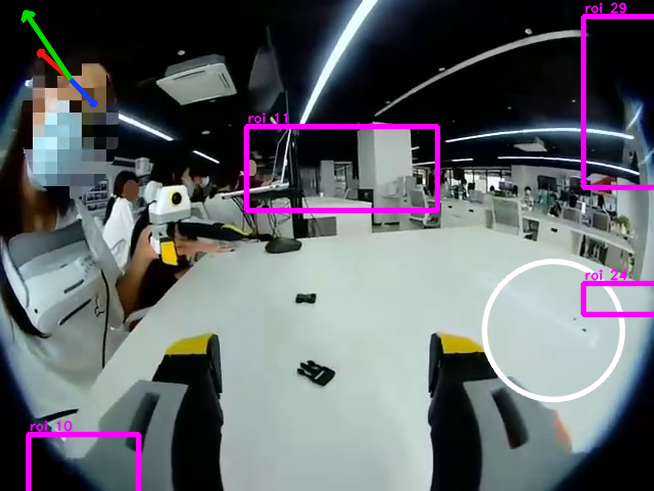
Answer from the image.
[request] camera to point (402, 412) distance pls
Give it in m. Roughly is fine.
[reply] 0.12 m
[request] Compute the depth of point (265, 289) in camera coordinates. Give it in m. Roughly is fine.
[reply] 0.36 m
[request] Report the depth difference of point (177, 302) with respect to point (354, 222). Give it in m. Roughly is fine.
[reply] -2.00 m
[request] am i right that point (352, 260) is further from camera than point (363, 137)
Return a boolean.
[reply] False
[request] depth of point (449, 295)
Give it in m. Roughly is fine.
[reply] 0.30 m
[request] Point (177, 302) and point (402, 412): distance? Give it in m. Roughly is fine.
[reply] 0.36 m
